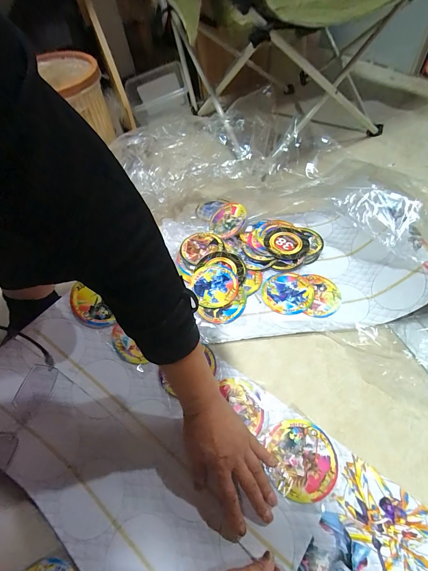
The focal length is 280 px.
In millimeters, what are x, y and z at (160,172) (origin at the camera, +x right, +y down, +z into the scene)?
(-130, -277, 684)

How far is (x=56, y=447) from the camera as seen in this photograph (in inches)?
16.45

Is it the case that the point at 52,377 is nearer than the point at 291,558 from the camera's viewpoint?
No

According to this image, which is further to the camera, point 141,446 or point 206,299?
point 206,299

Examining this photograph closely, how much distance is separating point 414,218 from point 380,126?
0.555 metres

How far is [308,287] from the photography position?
548 millimetres

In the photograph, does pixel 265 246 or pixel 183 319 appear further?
pixel 265 246

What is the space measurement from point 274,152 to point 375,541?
78.4cm

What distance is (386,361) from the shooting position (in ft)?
1.502

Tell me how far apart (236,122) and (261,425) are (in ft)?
2.171

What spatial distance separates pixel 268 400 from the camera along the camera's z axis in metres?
0.438

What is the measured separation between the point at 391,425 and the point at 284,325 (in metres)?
0.211

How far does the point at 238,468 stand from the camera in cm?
35.9

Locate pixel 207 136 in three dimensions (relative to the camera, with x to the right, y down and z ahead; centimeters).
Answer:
(-1.4, -33.6, 63.2)

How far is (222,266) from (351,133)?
28.96 inches

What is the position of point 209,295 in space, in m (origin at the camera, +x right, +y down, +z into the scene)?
(-0.008, 0.019, 0.547)

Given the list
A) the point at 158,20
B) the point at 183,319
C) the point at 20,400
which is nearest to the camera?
the point at 183,319

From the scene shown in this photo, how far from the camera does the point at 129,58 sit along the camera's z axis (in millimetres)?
1119

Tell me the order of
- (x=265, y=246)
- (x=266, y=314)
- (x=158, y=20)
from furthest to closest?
(x=158, y=20), (x=265, y=246), (x=266, y=314)

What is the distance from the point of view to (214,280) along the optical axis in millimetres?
565

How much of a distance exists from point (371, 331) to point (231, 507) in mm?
345

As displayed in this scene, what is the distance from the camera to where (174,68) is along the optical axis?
36.98 inches

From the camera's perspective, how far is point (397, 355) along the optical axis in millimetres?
459
